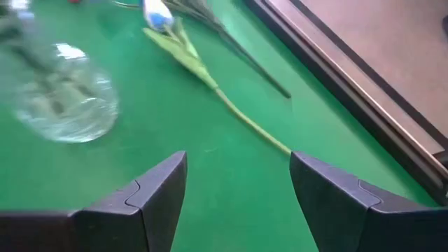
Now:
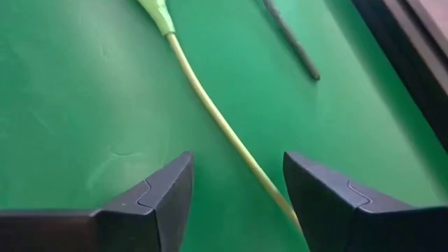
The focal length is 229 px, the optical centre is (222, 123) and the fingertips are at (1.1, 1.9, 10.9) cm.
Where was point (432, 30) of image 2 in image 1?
[336, 69]
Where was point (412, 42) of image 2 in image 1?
[333, 79]
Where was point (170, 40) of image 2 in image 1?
[216, 91]
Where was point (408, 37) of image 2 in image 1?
[327, 73]
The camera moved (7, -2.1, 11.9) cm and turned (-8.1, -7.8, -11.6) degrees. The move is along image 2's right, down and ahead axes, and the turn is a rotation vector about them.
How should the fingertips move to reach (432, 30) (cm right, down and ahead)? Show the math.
Same point in image 1: (336, 69)
Lens distortion: small
Corrected for the turn = (336, 69) rotated by (8.1, 7.8, 11.6) degrees = (397, 58)
Shift in x = 397 - 432 = -35 px
Pixels from centre = 397 - 222 = 175 px
Depth = (focal length * move right - pixels from centre * move ahead) / shift = (229 * 7 - 175 * 11.9) / (-35) = (1603 - 2082.5) / (-35) = -479.5 / (-35) = 13.7 cm
Right of the camera ≈ 12.7 cm
Down from the camera ≈ -5.7 cm
From the fingertips = (right, down, depth) - fingertips = (12.7, -5.7, 13.7) - (1.1, 1.9, 10.9) = (11.6, -7.6, 2.8) cm
Would the fingertips close on that exact spot? no
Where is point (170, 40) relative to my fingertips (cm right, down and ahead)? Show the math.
Same point in image 1: (216, 91)
Lens distortion: small
Corrected for the turn = (216, 91) rotated by (8.1, 7.8, 11.6) degrees = (258, 60)
Shift in x = 258 - 170 = 88 px
Pixels from centre = 258 - 222 = 36 px
Depth = (focal length * move right - pixels from centre * move ahead) / shift = (229 * 7 - 36 * 11.9) / 88 = (1603 - 428.4) / 88 = 1174.6 / 88 = 13.3 cm
Right of the camera = (x - centre x) * depth / focal length = (170 - 222) * 13.3 / 229 = -3.0 cm
Down from the camera = (y - centre y) * depth / focal length = (40 - 123) * 13.3 / 229 = -4.8 cm
From the fingertips = (right, down, depth) - fingertips = (-3.0, -4.8, 13.3) - (1.1, 1.9, 10.9) = (-4.1, -6.7, 2.4) cm
Would the fingertips close on that exact spot? no
